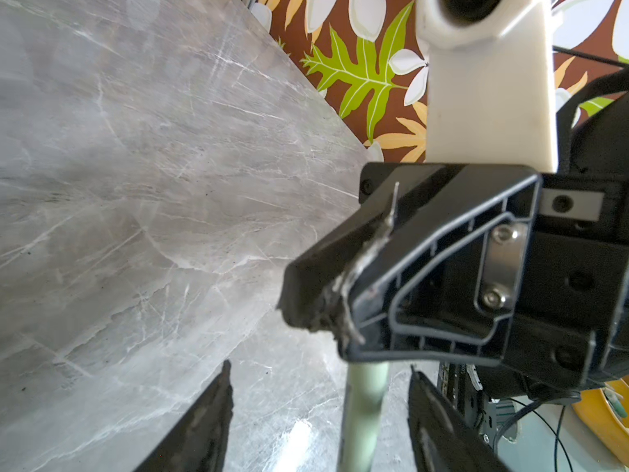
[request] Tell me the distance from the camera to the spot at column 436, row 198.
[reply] 0.083 m
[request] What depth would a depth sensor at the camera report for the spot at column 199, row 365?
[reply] 0.227 m
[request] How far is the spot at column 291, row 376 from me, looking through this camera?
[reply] 0.267 m
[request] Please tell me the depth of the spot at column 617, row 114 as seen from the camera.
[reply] 0.136 m
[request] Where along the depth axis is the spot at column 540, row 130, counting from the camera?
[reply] 0.100 m
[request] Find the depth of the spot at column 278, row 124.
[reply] 0.446 m
